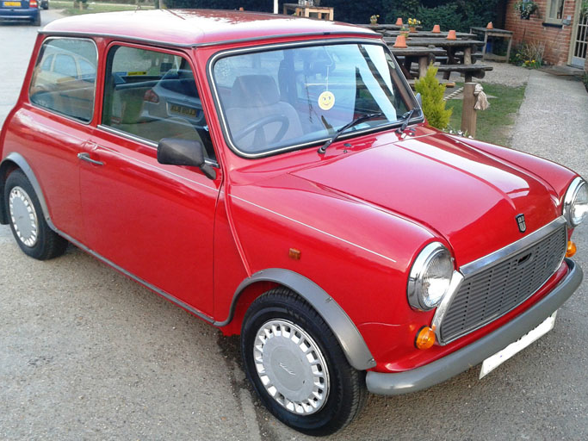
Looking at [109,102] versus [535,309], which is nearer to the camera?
[535,309]

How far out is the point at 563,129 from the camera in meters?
9.71

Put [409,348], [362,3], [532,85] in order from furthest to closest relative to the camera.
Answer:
[362,3] → [532,85] → [409,348]

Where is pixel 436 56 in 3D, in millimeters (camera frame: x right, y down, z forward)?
(2884, -3310, 12705)

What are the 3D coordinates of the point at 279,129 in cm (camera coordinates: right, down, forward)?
(-8, -50, 343)

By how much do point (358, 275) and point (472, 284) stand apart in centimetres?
55

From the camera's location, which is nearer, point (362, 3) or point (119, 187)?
point (119, 187)

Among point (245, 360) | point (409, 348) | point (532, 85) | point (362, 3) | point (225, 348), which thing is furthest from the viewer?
point (362, 3)

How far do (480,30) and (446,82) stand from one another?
553cm

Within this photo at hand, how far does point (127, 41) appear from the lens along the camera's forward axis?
3788mm

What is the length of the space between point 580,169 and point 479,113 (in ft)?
12.0

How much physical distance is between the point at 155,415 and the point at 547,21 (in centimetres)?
1643

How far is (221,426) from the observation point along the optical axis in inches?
126

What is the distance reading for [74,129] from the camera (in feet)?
13.9

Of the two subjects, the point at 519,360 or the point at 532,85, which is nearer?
the point at 519,360

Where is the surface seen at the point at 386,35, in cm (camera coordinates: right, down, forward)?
(211, -424, 1444)

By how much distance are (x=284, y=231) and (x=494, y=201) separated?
1.04m

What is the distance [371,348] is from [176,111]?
5.76 feet

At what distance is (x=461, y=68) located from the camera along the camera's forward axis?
1139 centimetres

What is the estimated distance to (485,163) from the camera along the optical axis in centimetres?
354

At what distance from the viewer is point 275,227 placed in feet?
9.76

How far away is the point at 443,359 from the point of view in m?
2.80

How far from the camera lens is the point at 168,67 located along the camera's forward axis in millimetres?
3566
